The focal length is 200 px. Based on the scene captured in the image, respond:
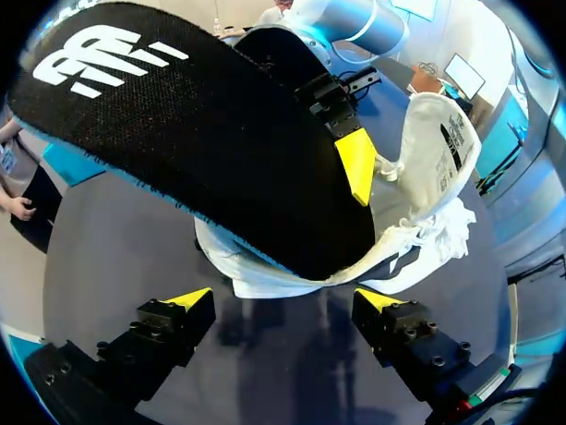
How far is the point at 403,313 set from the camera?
0.208 feet

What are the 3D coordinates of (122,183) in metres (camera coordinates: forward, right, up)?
(0.259, -0.287, 0.054)

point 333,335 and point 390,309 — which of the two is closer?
point 390,309

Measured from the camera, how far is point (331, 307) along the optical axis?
17.3 centimetres

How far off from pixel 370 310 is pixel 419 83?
180.7cm

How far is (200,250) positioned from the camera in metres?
0.203

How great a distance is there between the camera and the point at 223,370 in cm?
14.0

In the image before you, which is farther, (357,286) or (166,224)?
(166,224)

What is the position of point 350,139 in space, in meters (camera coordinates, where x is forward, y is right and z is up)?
(0.105, 0.040, 0.043)

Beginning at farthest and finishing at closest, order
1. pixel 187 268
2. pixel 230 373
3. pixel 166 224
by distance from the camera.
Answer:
pixel 166 224, pixel 187 268, pixel 230 373

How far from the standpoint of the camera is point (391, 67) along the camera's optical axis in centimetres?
92.2

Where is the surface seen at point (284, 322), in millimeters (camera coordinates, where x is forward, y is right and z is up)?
(167, 2, -106)

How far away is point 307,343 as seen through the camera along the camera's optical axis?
0.156 m

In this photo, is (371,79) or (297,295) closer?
(371,79)

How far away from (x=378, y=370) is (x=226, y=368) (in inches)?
6.12

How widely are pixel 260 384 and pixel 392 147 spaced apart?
383 mm

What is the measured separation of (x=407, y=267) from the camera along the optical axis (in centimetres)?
14.3

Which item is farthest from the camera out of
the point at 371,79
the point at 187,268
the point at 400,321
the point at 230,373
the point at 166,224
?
the point at 166,224

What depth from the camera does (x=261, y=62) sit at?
115mm

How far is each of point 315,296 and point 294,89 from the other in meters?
0.190

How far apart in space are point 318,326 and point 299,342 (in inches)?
0.94

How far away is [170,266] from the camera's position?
0.193 metres
